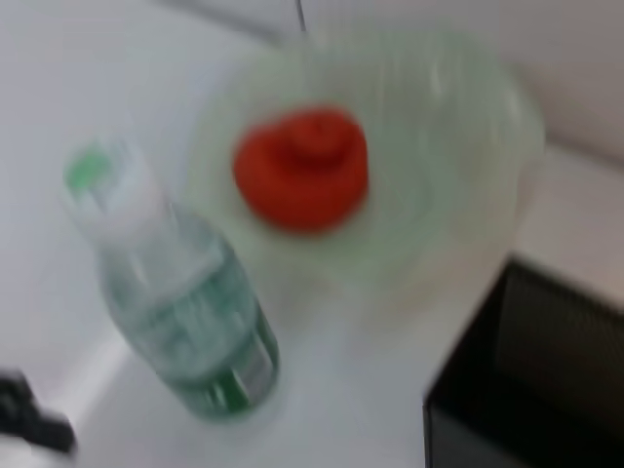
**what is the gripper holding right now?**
nothing

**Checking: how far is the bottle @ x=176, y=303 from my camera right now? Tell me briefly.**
Depth: 238 millimeters.

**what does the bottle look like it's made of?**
it looks like clear plastic.

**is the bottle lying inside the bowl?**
no, it's outside it

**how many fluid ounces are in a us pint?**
there are 16 us fluid ounces in a us pint.

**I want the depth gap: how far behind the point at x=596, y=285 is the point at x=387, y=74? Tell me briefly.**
Something like 68 millimeters.

